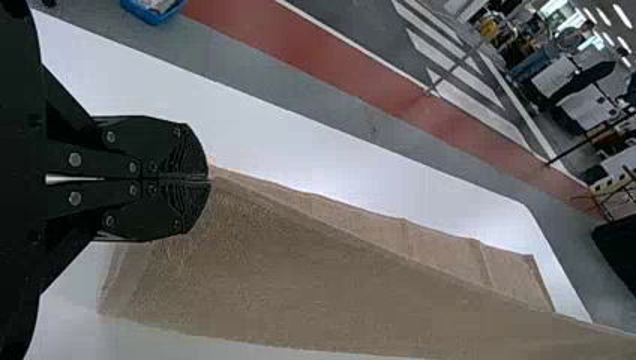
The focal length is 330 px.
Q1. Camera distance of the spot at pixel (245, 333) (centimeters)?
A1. Maybe 29.4 cm.

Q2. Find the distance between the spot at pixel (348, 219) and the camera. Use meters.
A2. 0.460 m, roughly.

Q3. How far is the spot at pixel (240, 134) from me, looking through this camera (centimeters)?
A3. The spot at pixel (240, 134) sits about 44.0 cm away.

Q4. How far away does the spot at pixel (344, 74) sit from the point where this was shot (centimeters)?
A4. Close to 264.1 cm.

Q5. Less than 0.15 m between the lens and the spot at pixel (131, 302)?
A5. no

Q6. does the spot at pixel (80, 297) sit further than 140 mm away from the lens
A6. yes

